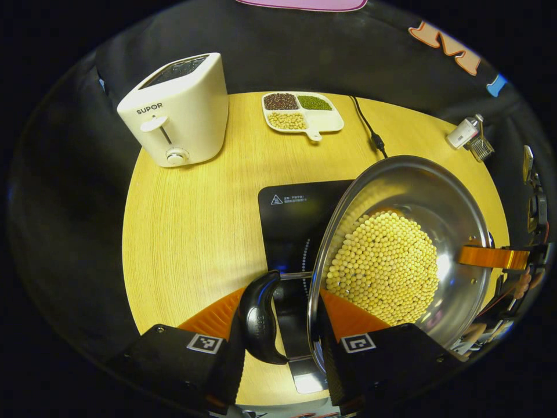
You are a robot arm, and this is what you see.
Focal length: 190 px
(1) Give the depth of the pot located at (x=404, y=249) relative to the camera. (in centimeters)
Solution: 17 cm
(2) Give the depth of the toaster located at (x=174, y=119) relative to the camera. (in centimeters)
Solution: 18 cm
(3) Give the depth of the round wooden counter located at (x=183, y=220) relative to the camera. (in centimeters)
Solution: 24 cm
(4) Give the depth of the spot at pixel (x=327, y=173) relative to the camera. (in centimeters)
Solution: 28 cm
